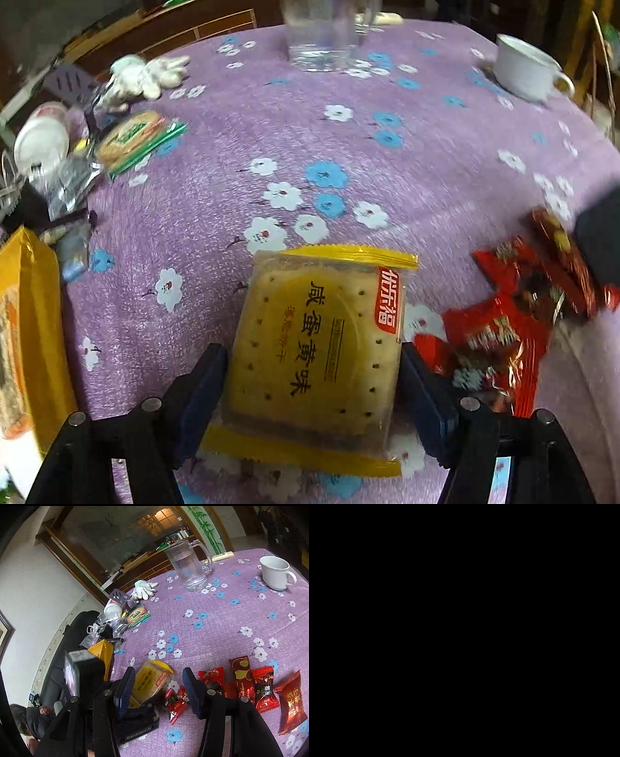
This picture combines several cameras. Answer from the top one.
Query: How much extra depth does the point at (518, 282) have over the point at (440, 488)? Write numbers in words.
Result: three centimetres
Query: How much extra depth does the point at (462, 312) have over the point at (487, 412)? Write numbers in words.
Result: six centimetres
Query: How much extra depth does the point at (387, 222) have over the point at (482, 420)? Write numbers in words.
Result: nine centimetres
Query: What is the direct line distance between the point at (487, 412) and the point at (518, 282)? Write numbers in words.
Result: eight centimetres
